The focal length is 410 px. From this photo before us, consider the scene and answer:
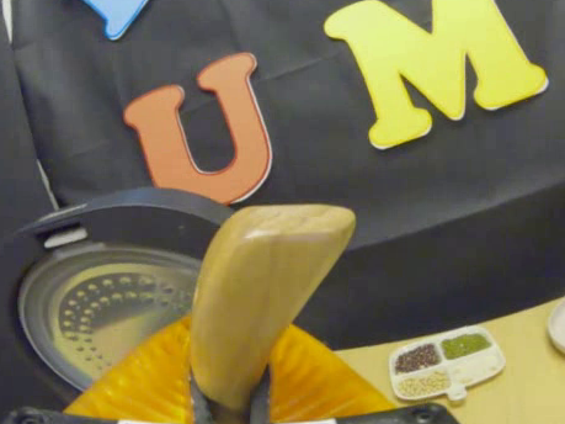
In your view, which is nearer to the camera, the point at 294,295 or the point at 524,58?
the point at 294,295

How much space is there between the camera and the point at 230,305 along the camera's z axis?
9.1cm

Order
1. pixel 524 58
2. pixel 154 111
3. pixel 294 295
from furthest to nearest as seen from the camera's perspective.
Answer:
pixel 154 111, pixel 524 58, pixel 294 295

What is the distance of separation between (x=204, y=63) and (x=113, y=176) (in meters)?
0.355

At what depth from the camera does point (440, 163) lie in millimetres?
669

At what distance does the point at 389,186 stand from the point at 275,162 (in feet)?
0.730

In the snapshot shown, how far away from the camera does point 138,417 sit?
0.082m

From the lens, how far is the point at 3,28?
2.650 feet

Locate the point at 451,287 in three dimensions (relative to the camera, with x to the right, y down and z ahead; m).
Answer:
(0.322, 0.169, 0.689)

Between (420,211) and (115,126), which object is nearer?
(420,211)

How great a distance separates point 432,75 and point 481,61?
10.6 cm

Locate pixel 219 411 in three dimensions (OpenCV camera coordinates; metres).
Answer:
(-0.014, 0.064, 0.097)

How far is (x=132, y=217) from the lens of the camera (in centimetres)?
20.4

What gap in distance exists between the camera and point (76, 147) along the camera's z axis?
0.833 meters

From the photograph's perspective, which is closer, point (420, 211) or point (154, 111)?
point (420, 211)

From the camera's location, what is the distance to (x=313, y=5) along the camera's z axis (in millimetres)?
681

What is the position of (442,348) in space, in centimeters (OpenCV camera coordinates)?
(26.3, 25.2, 56.3)

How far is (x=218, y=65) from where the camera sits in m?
0.739

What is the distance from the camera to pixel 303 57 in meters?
0.704

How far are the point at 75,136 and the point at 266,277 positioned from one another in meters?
0.912

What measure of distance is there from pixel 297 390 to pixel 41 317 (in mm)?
231

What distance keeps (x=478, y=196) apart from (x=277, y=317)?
66.4cm

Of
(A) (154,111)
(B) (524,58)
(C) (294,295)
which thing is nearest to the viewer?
(C) (294,295)
